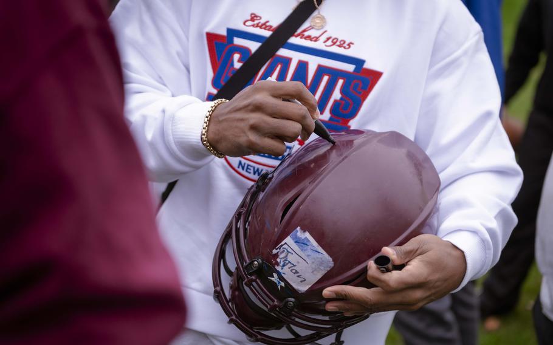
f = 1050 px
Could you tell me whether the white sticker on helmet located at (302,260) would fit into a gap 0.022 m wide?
Nope
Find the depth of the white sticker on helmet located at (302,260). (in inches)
About 44.9 in
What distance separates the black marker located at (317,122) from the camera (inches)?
About 46.3 in
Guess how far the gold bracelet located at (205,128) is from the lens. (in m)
About 1.172 m
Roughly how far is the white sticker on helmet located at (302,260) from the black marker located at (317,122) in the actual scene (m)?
About 0.157 m
